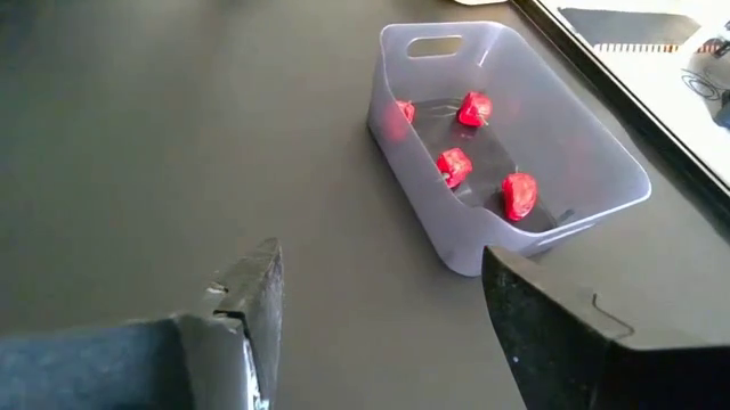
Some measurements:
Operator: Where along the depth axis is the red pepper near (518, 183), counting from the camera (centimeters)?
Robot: It's about 31 centimeters away.
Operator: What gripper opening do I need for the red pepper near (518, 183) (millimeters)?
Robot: 27 millimeters wide.
